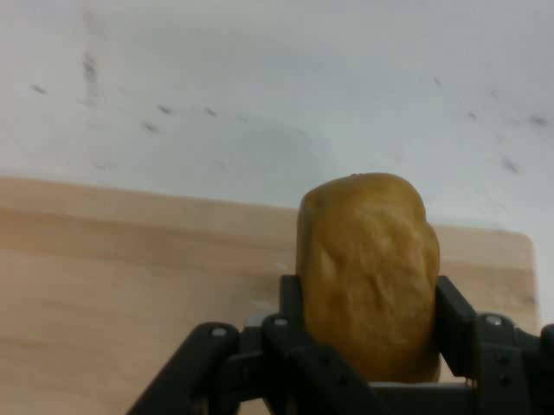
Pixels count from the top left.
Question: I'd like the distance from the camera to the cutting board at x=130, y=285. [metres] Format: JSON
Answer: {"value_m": 0.304}

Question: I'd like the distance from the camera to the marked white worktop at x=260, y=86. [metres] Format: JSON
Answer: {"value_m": 0.359}

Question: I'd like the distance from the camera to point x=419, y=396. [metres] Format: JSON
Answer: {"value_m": 0.110}

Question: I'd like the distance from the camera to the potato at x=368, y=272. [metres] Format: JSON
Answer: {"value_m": 0.150}

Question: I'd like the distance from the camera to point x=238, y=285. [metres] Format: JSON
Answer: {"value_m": 0.306}

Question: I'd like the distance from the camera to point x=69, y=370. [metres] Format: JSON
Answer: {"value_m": 0.289}

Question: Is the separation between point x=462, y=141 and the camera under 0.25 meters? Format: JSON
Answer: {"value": false}

